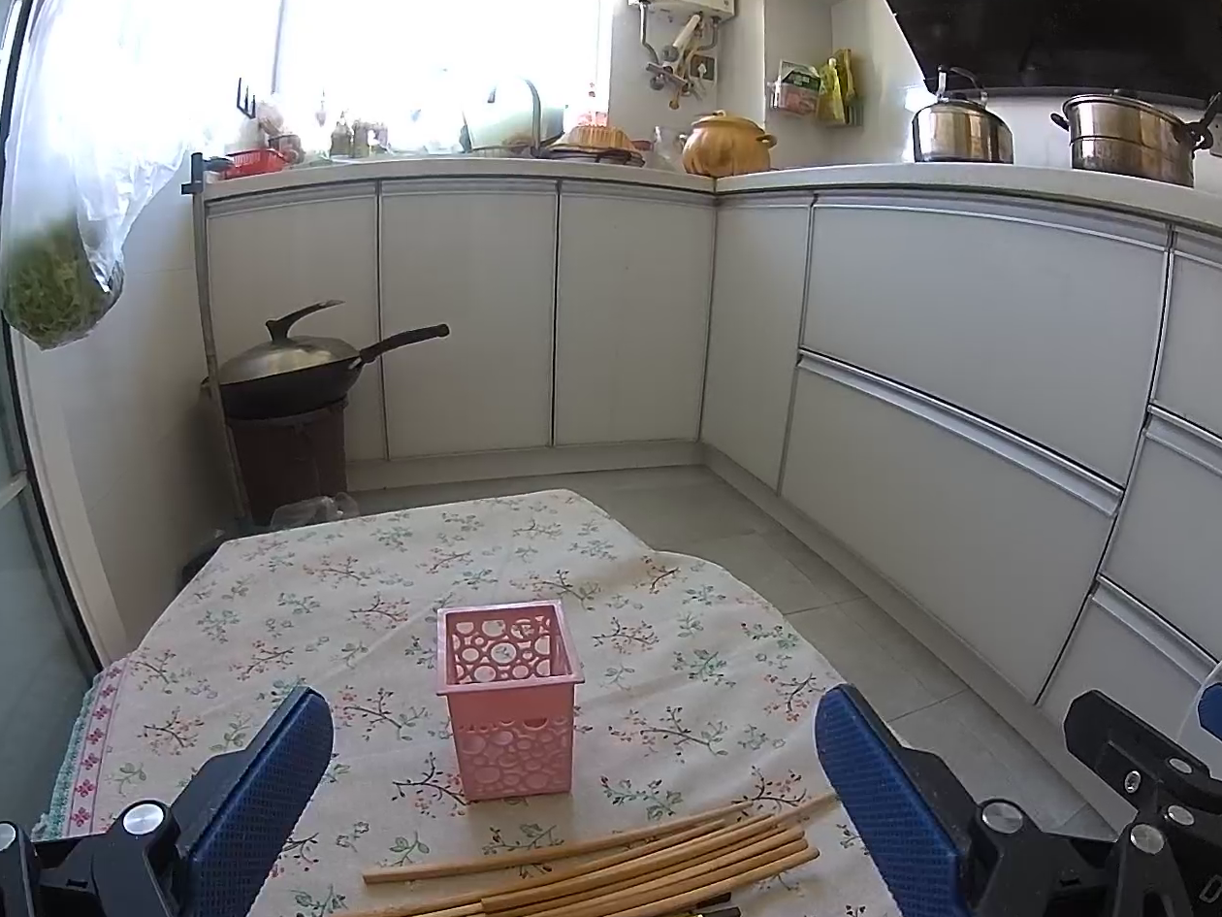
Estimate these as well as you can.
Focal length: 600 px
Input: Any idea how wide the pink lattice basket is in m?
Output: 0.067 m.
